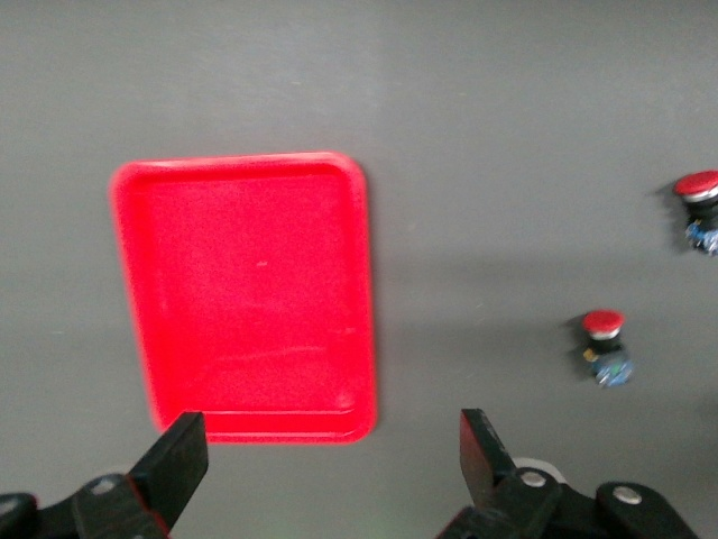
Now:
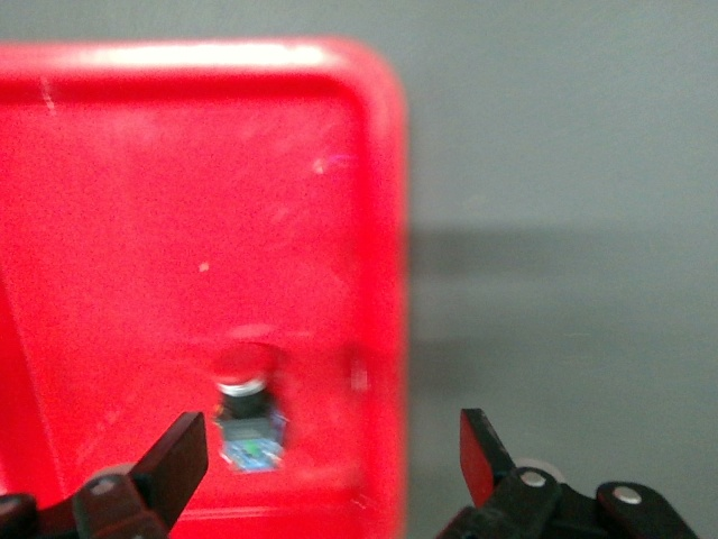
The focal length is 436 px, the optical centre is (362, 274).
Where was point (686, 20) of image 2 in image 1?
[521, 135]
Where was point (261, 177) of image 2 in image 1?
[294, 217]
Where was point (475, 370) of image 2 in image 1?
[415, 328]
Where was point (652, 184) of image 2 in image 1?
[513, 221]
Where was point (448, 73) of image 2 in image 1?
[392, 163]
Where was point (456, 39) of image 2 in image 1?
[396, 146]
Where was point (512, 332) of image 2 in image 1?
[436, 306]
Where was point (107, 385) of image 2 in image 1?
[208, 329]
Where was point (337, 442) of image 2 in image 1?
[335, 370]
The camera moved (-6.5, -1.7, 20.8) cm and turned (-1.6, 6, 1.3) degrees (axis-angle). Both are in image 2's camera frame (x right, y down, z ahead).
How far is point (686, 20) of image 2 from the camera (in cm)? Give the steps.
Same point in image 1: (521, 135)
Lens distortion: small
Corrected for the turn = (521, 135) rotated by (1.6, -6, -1.3) degrees = (469, 123)
Shift in x = 469 - 686 = -217 px
Pixels from centre = 469 - 362 = 107 px
Depth = (focal length × move right - pixels from centre × move ahead) / shift = (436 × (-6.5) - 107 × 20.8) / (-217) = (-2834 - 2225.6) / (-217) = -5059.6 / (-217) = 23.3 cm
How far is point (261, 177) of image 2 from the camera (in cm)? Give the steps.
Same point in image 1: (294, 217)
Lens distortion: small
Corrected for the turn = (294, 217) rotated by (1.6, -6, -1.3) degrees = (244, 205)
Shift in y = 205 - 177 = 28 px
Pixels from centre = 205 - 274 = -69 px
Depth = (focal length × move down - pixels from centre × move ahead) / shift = (436 × (-1.7) - (-69) × 20.8) / 28 = (-741.2 - (-1435.2)) / 28 = 694 / 28 = 24.8 cm
